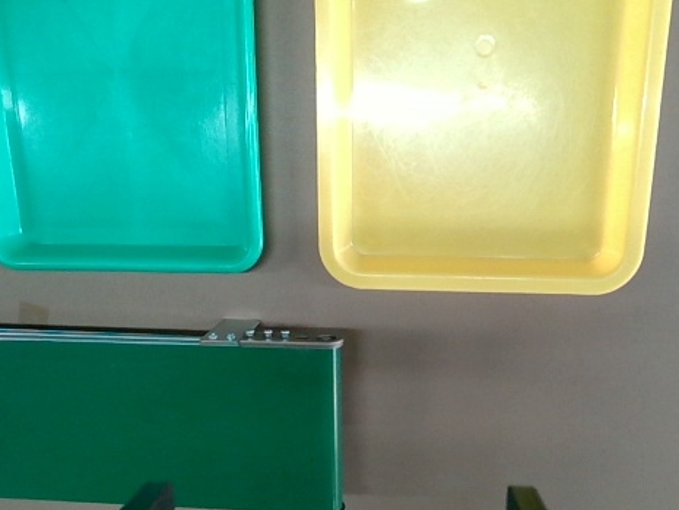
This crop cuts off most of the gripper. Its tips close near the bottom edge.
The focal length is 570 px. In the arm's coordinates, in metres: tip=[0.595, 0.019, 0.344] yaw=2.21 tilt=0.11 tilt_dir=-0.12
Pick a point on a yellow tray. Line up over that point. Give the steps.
Yellow tray: at (497, 117)
Where the gripper would land: (396, 290)
Gap right in the image ~ 0.083 m
Gap up in the image ~ 0.140 m
Image right, in the arm's axes = (cos(yaw), sin(yaw)) = (cos(2.21), sin(2.21)) = (-0.597, 0.803)
Image up, in the arm's axes = (-sin(yaw), cos(yaw)) = (-0.803, -0.597)
Move = gap right * image right + gap up * image up = 0.083 * (-0.597, 0.803) + 0.140 * (-0.803, -0.597) = (-0.162, -0.017) m
Target = tip + move = (0.595, 0.019) + (-0.162, -0.017) = (0.433, 0.002) m
Distance to move = sqrt((-0.162)**2 + (-0.017)**2) = 0.163 m
Lined up before moving (within 0.02 m)? 0.163 >= 0.02, so no
